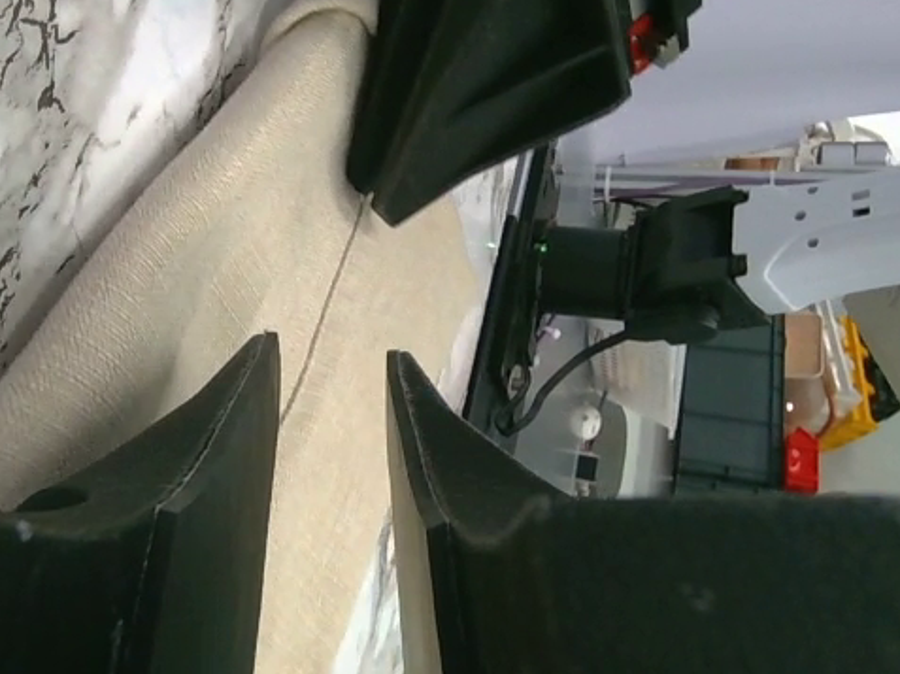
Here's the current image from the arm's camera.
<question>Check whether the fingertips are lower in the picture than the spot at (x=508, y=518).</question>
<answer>No.</answer>
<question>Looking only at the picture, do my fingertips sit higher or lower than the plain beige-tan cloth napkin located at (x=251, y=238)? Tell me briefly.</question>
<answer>In the picture, the fingertips appear lower than the plain beige-tan cloth napkin located at (x=251, y=238).</answer>
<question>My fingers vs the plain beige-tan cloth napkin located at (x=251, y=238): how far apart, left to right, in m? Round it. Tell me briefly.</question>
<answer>It comes to 0.02 m to the left.</answer>
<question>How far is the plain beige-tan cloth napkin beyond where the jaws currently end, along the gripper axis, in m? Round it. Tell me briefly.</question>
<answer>Something like 0.04 m.</answer>
